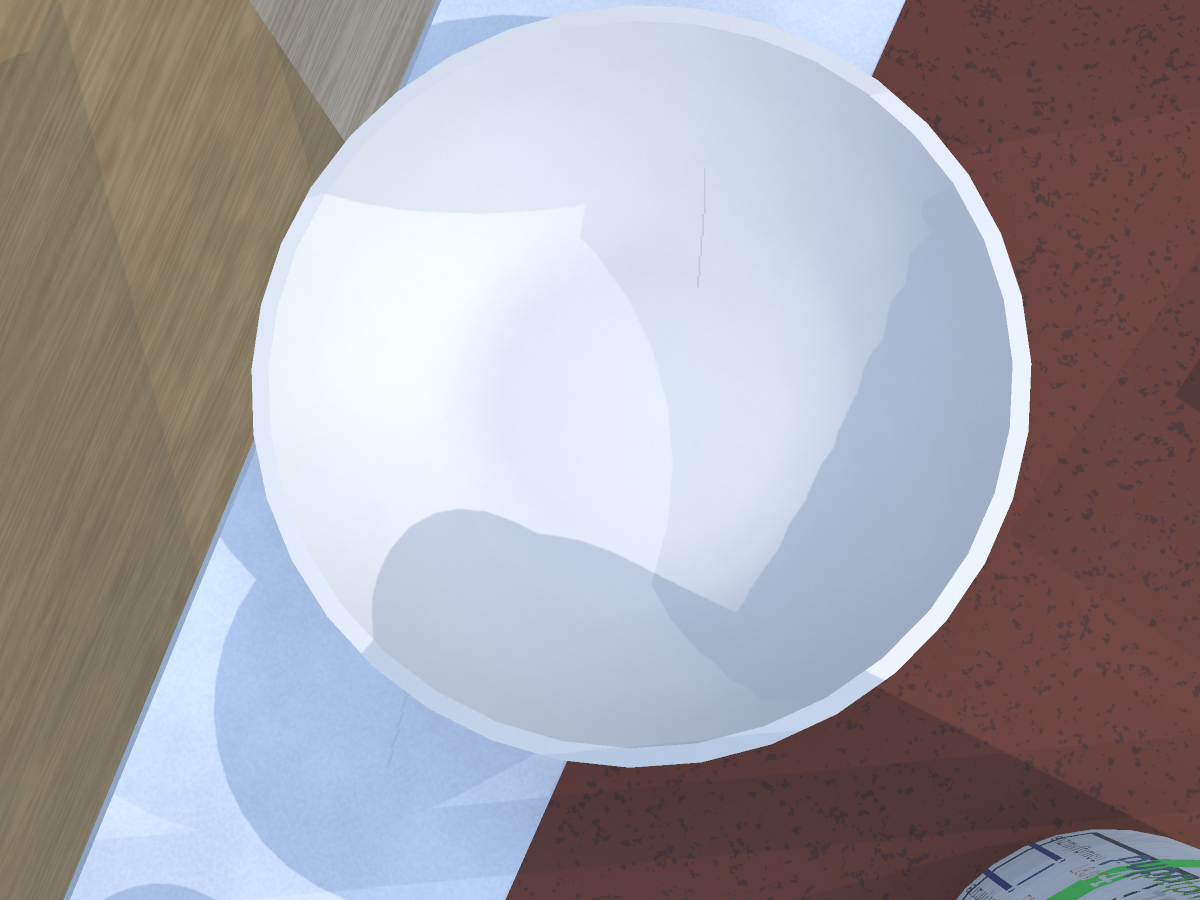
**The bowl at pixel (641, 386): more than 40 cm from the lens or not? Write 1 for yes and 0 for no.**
0

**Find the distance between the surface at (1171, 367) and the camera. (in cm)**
23.1 cm

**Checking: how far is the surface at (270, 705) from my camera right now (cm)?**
23.3 cm

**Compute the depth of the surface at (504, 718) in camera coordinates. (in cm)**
19.8 cm

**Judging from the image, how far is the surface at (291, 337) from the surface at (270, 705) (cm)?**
7.2 cm

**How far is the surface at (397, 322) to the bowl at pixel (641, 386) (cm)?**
4.8 cm

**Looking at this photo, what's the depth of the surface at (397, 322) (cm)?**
23.0 cm

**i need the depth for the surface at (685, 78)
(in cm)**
22.3 cm

